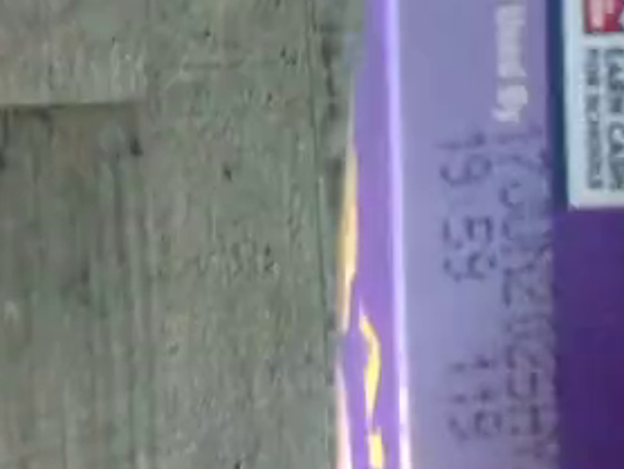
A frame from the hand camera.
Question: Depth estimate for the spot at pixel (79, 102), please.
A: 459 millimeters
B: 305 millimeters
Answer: A

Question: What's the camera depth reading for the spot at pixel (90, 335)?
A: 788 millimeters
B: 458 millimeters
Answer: B

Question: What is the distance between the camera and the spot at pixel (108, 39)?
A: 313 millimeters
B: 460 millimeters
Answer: B

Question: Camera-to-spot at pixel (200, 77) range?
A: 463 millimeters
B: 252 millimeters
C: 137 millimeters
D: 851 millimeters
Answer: A

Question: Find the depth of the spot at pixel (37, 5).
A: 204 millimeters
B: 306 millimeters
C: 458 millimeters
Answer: C

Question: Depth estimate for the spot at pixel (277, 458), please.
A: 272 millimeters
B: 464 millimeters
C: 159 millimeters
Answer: B

